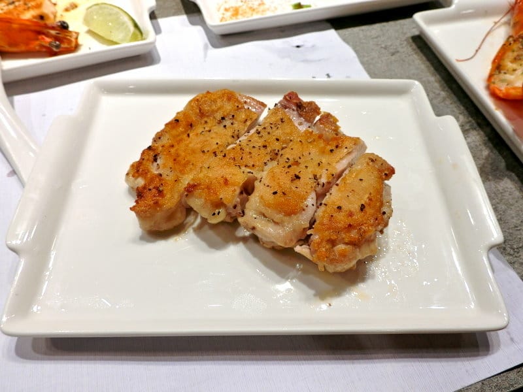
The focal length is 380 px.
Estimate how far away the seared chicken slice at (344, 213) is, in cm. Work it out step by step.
Edges: (384, 159), (322, 270)
Actual size ≈ 7.6 cm
Size in the image = √((384 − 322)² + (270 − 159)²) = 127 px
Depth = focal length × actual size ÷ size in the image = 380 × 7.6 ÷ 127 = 22.7 cm
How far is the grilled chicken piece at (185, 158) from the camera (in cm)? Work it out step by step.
Edges: (239, 93), (141, 228)
Actual size ≈ 11.2 cm
Size in the image = √((239 − 141)² + (228 − 93)²) = 167 px
Depth = focal length × actual size ÷ size in the image = 380 × 11.2 ÷ 167 = 25.5 cm
